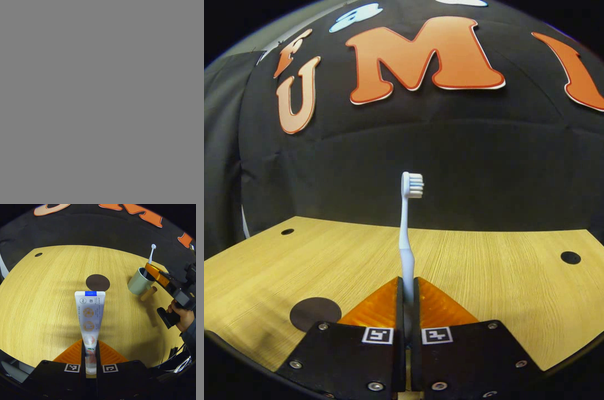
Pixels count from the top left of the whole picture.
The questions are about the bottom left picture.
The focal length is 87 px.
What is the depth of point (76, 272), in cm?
35.1
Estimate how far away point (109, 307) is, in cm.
28.3
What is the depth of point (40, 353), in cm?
19.4
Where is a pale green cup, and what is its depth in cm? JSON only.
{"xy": [139, 282], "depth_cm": 25.9}
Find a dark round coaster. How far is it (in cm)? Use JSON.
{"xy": [97, 282], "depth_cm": 32.7}
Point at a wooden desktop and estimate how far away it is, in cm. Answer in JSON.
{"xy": [38, 307], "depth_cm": 26.5}
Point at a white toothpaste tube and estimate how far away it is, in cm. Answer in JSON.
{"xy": [90, 313], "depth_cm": 10.3}
